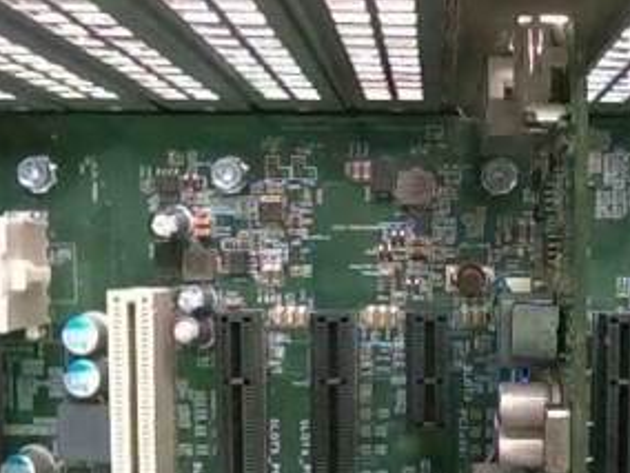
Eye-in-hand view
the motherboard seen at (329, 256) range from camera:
19.3 cm
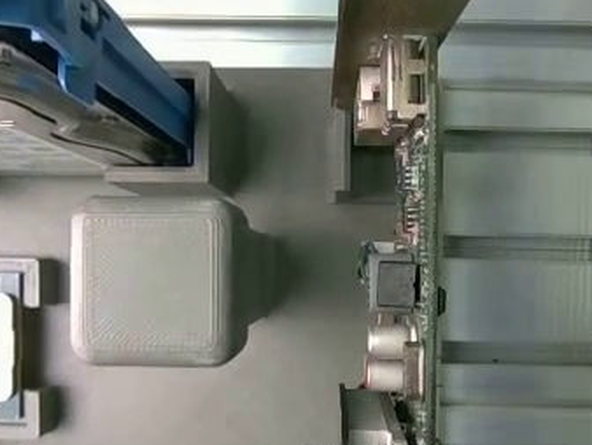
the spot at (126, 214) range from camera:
11.8 cm
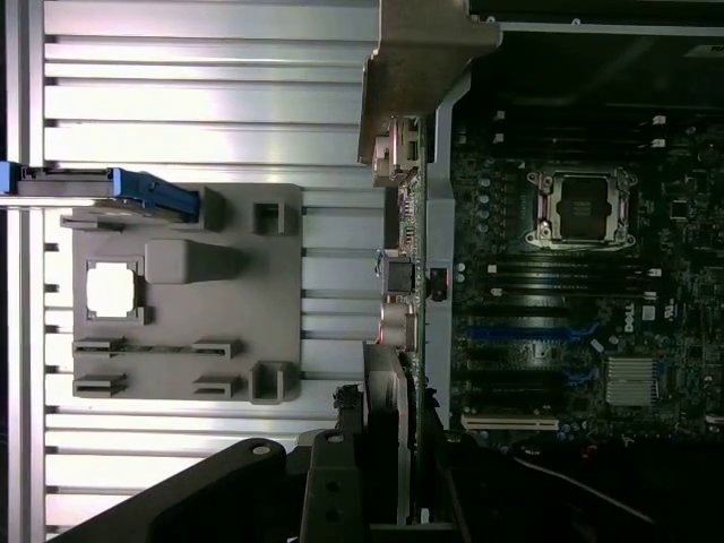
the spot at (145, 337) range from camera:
42.4 cm
